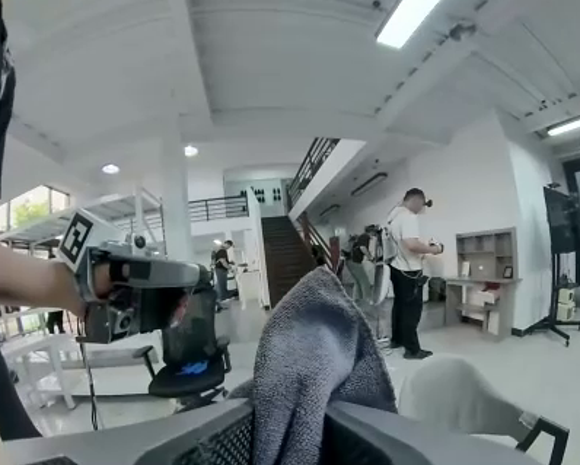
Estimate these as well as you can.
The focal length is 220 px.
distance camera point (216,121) 246.3 centimeters
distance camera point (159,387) 104.7 centimeters
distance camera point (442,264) 320.5 centimeters
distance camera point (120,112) 201.6 centimeters
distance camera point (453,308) 267.9 centimeters
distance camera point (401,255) 215.0 centimeters
